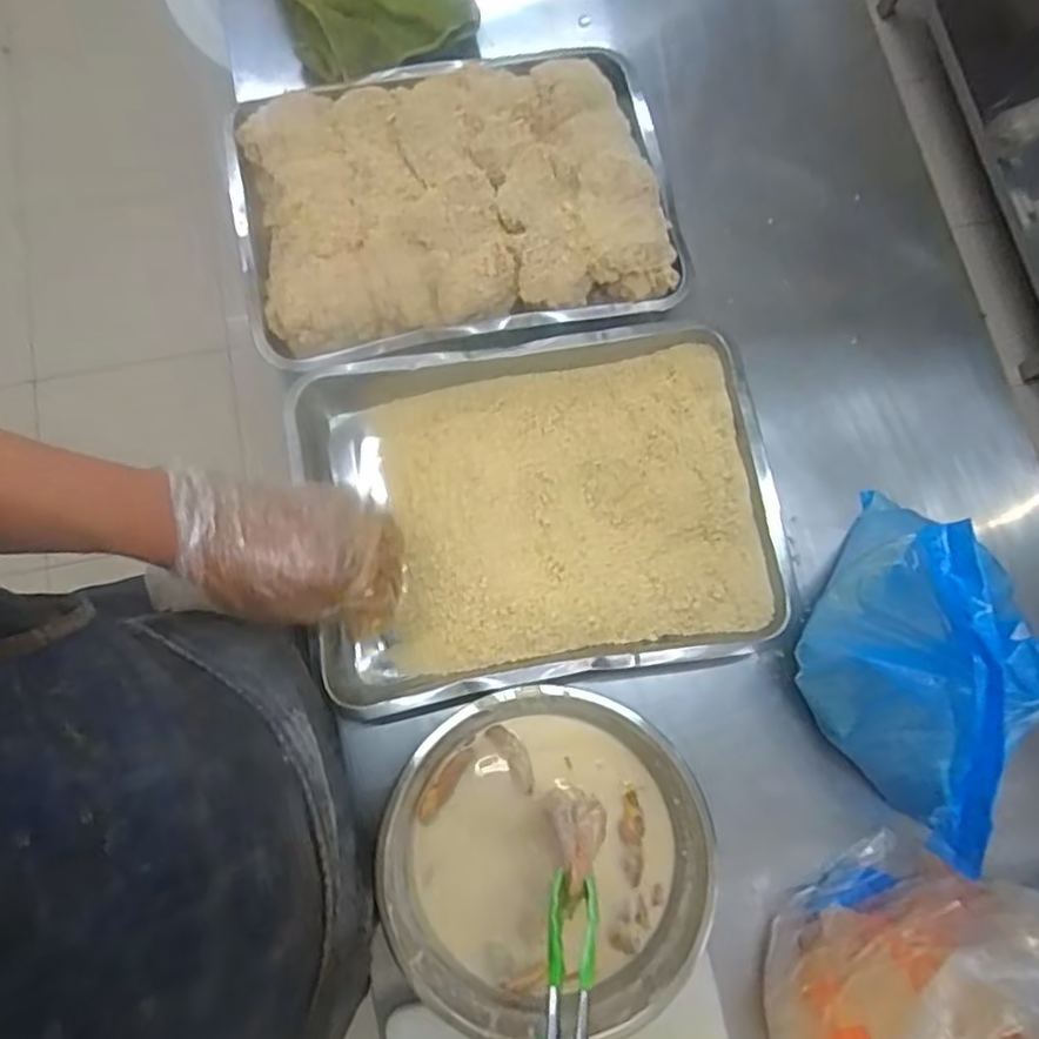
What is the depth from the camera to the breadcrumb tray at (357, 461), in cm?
61.3
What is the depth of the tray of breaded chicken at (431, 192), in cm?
65.7
